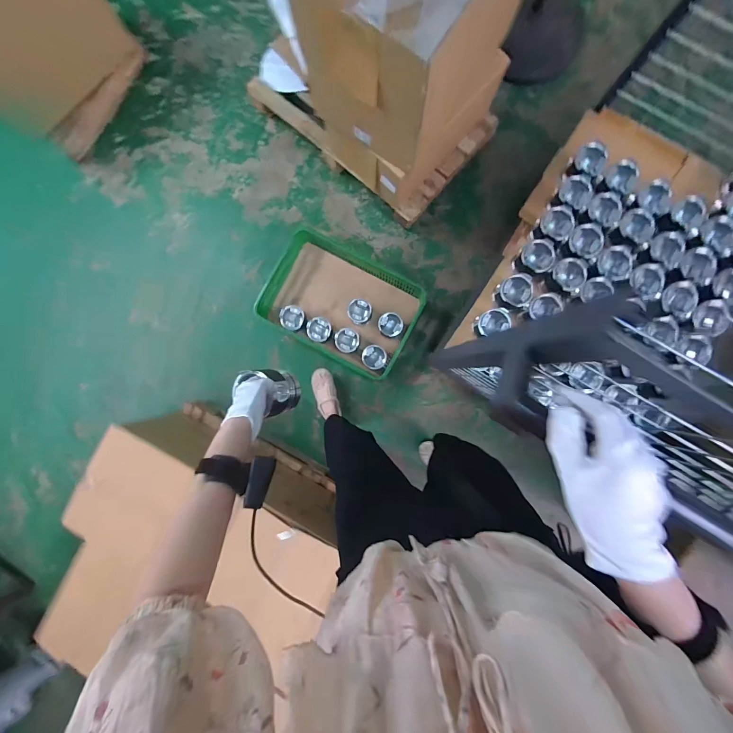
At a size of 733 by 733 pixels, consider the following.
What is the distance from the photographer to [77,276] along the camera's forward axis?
1469mm

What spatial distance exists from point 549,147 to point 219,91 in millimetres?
1501

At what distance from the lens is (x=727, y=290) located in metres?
0.935

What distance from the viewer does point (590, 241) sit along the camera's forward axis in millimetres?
948

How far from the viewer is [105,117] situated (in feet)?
4.567

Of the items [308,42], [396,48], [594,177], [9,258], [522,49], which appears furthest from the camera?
[9,258]

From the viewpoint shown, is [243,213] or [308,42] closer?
[308,42]

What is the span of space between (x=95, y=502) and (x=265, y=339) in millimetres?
822

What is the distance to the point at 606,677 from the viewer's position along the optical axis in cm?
18.2

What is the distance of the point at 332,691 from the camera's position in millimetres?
199

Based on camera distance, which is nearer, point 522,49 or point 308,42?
point 308,42

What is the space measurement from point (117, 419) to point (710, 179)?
8.156 feet

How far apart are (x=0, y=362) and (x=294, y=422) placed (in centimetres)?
161.3

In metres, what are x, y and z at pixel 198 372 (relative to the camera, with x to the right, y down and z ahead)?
(-0.781, 0.028, 1.449)

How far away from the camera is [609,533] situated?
0.262 m

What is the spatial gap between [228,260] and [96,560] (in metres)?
1.229

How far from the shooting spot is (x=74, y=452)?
1468 mm

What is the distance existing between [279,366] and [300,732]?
1341 mm

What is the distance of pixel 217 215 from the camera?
139.7 centimetres

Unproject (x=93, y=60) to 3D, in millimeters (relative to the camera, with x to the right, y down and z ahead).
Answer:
(-1109, -1241, 1263)

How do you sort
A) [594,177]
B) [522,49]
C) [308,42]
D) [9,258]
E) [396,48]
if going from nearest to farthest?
1. [396,48]
2. [308,42]
3. [594,177]
4. [522,49]
5. [9,258]

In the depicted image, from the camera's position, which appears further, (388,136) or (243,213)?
(243,213)

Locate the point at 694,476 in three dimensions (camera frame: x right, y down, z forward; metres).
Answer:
(0.559, 0.187, 0.530)
